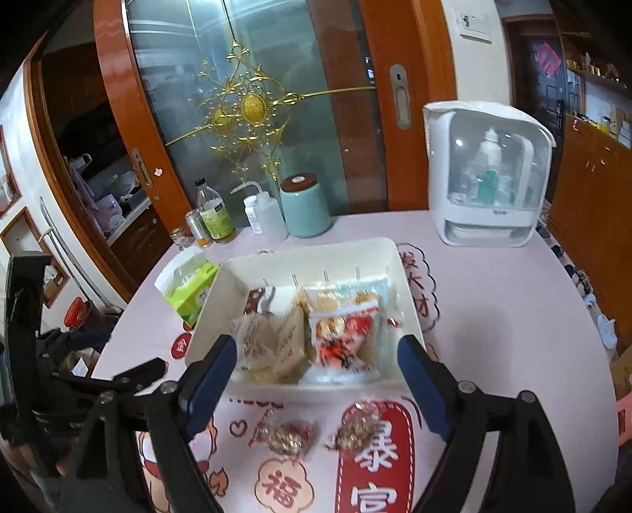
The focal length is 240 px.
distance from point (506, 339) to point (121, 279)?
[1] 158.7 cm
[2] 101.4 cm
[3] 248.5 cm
[1]
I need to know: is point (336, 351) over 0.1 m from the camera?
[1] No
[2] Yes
[2]
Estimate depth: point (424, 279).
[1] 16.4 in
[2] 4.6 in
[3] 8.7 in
[1]
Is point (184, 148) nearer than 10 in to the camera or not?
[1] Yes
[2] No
[2]
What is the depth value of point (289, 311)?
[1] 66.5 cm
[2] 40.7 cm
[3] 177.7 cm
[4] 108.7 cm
[2]
